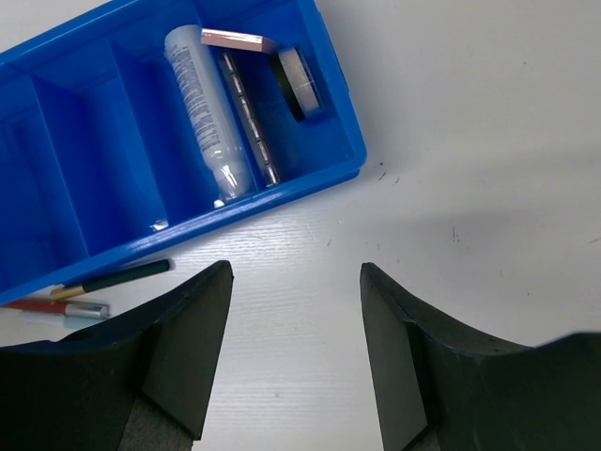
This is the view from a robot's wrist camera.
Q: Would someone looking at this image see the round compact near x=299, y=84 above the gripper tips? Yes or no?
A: Yes.
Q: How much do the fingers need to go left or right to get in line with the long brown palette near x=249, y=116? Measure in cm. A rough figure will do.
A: Left 5 centimetres.
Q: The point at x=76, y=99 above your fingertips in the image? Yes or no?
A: Yes.
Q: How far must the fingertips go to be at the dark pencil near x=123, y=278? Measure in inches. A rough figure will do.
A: 11 inches.
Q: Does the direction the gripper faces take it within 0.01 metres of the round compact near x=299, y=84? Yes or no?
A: No.
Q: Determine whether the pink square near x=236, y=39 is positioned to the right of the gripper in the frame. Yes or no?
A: No.
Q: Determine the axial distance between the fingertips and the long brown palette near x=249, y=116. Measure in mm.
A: 185 millimetres.
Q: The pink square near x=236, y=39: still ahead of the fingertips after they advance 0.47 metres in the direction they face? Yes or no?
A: No.
